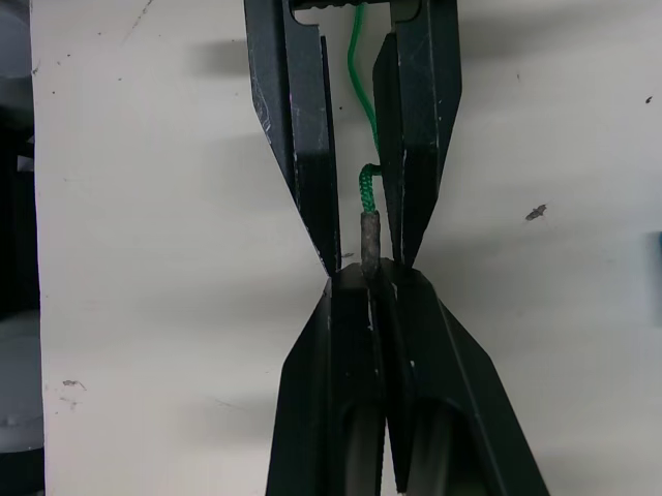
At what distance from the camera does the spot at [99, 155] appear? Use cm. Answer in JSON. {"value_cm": 14.0}
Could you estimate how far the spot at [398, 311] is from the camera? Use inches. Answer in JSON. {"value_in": 2.9}
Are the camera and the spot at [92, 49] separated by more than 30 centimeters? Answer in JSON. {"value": false}
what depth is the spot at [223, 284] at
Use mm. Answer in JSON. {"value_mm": 128}
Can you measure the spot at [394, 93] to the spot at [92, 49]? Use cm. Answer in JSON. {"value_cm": 12.5}
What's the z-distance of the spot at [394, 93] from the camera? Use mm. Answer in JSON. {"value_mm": 85}
